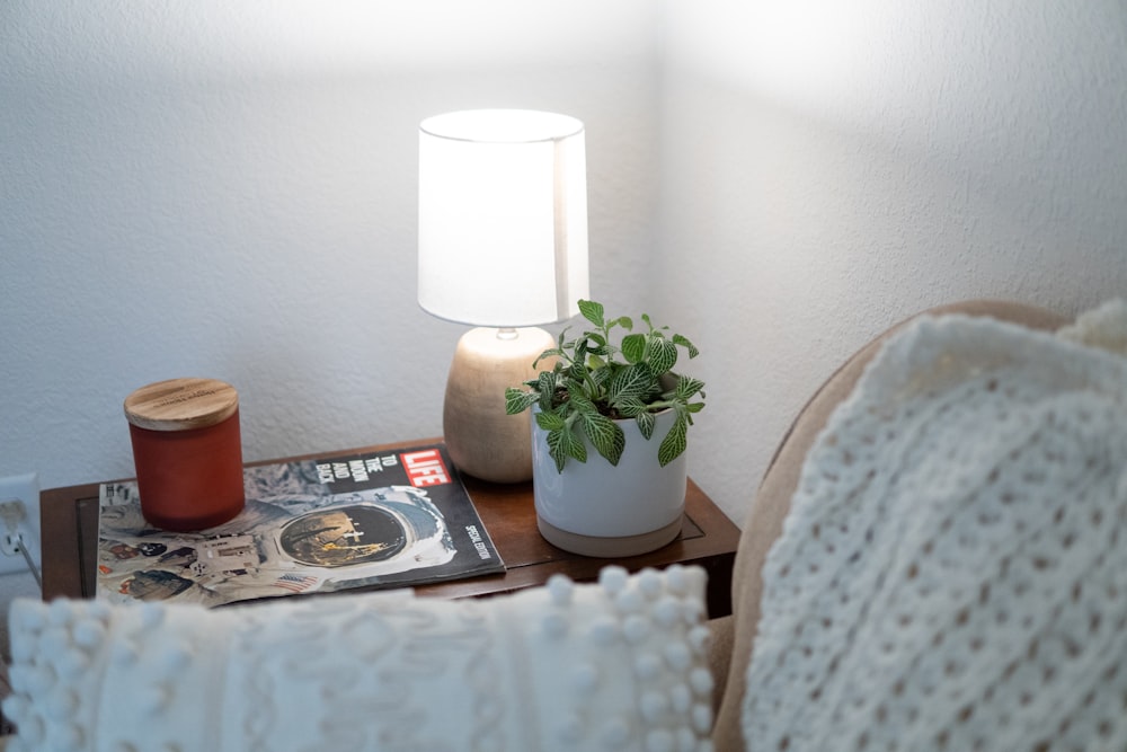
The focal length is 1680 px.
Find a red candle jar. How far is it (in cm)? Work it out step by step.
Position in the image: (187, 452)
Opposite edges: (178, 379), (196, 529)
Span in the image = √((196 − 178)² + (529 − 379)²) = 151 px
Real span ≈ 13.0 cm
Distance from the camera = focal length × real span / span in the image = 1680 × 13.0 / 151 = 144.6 cm
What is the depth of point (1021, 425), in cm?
99.6
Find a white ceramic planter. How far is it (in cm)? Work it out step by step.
Position in the image: (611, 495)
Opposite edges: (535, 503), (686, 488)
Span in the image = √((686 − 535)² + (503 − 488)²) = 152 px
Real span ≈ 12.6 cm
Distance from the camera = focal length × real span / span in the image = 1680 × 12.6 / 152 = 139.3 cm
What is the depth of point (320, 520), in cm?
147.4
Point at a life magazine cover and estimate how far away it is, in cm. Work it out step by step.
Position in the image: (303, 532)
Opposite edges: (100, 559), (476, 512)
Span in the image = √((476 − 100)² + (559 − 512)²) = 379 px
Real span ≈ 32.6 cm
Distance from the camera = focal length × real span / span in the image = 1680 × 32.6 / 379 = 144.5 cm
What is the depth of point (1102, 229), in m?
1.138
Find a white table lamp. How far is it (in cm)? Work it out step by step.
Position in the image: (499, 265)
Opposite edges: (489, 478), (506, 109)
Span in the image = √((506 − 489)² + (478 − 109)²) = 369 px
Real span ≈ 31.5 cm
Distance from the camera = focal length × real span / span in the image = 1680 × 31.5 / 369 = 143.4 cm
